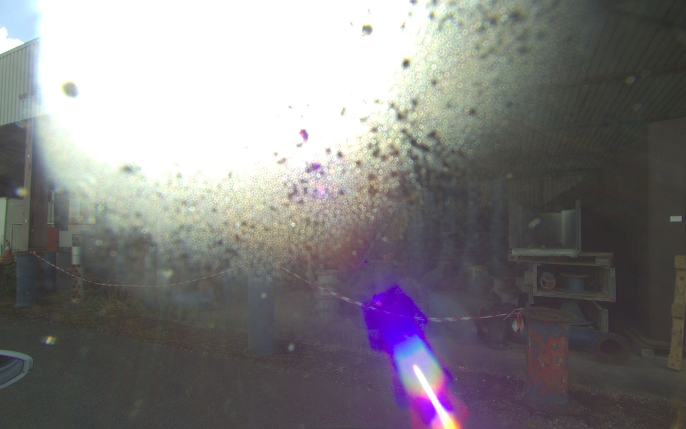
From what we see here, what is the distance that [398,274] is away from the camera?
19.8ft

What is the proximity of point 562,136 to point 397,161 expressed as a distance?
629 centimetres

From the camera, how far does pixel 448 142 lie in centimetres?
1308

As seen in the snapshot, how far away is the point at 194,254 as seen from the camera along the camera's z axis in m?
6.93

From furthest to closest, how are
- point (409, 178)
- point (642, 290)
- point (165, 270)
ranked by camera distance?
1. point (409, 178)
2. point (165, 270)
3. point (642, 290)

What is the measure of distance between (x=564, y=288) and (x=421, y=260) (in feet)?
8.02

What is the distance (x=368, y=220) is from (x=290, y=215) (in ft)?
14.5

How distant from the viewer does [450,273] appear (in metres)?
6.35

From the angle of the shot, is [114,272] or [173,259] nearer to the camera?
[173,259]

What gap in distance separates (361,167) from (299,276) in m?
9.66

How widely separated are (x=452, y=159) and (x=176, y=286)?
12051mm

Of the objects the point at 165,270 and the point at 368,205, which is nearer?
the point at 165,270

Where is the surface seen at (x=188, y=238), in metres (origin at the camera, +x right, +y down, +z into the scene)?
(-3.03, 0.34, 6.88)

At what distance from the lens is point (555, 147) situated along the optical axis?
13.1m

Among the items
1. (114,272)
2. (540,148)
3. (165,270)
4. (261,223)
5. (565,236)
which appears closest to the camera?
(565,236)

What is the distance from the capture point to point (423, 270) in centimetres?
679

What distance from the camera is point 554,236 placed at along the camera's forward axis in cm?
660

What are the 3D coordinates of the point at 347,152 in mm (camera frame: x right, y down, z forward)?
(164, -2807, 15046)

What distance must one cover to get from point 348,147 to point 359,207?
6322 mm

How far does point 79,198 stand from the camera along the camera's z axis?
1071 cm

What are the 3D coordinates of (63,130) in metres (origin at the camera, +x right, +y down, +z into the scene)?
(-11.27, -3.50, 14.09)

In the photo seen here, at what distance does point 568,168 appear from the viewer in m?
15.5

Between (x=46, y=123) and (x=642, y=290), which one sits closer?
(x=642, y=290)
